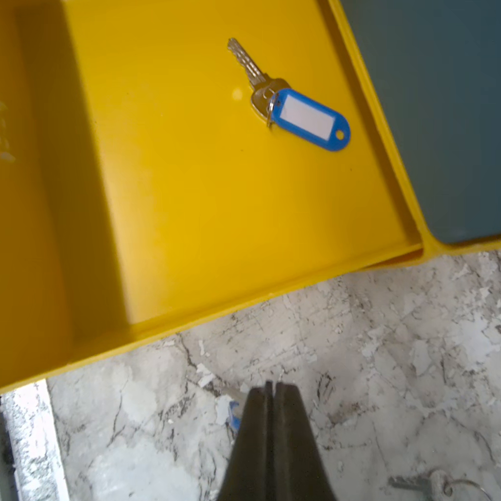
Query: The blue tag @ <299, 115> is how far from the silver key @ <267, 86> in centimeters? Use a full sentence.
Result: A straight line from the silver key @ <267, 86> to the blue tag @ <299, 115> would be 2.4 cm long.
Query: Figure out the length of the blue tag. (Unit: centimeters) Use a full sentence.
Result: The longest side of the blue tag is approximately 4.8 cm.
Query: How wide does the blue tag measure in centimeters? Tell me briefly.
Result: Width-wise, the blue tag comes in at 2.1 cm.
